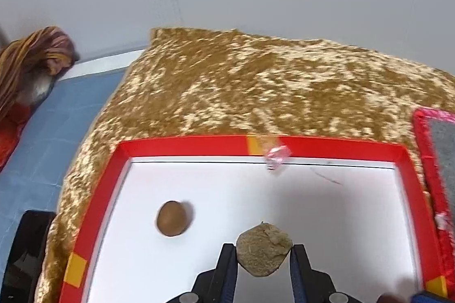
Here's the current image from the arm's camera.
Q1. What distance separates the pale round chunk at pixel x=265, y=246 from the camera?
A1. about 0.117 meters

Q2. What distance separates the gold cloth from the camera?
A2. about 0.274 meters

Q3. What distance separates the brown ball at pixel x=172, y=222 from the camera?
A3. about 0.166 meters

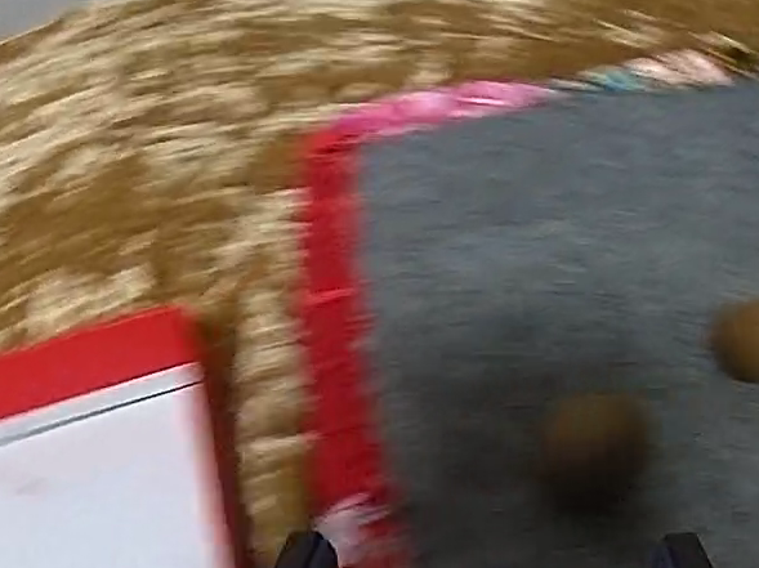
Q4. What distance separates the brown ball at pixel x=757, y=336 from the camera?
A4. about 0.180 meters

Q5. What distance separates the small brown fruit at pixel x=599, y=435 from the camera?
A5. about 0.163 meters

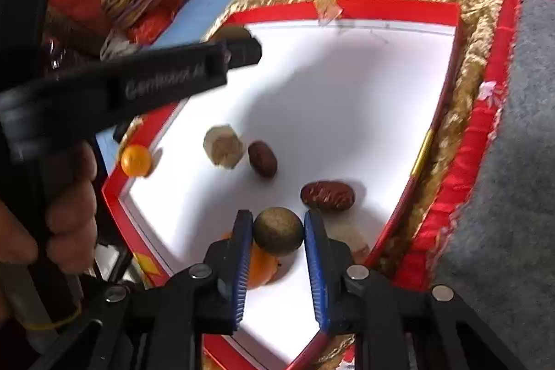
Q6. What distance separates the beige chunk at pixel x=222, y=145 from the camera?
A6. about 0.192 meters

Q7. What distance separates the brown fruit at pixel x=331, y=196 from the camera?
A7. about 0.141 meters

